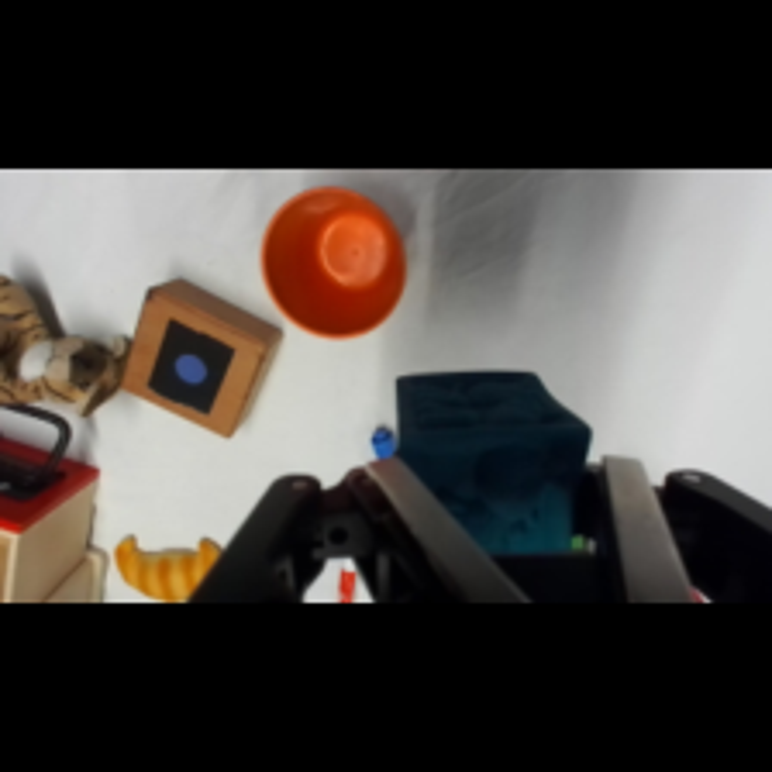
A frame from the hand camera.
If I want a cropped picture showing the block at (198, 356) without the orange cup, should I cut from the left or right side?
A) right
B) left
A
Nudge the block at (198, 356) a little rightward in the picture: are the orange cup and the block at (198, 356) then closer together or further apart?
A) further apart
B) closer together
B
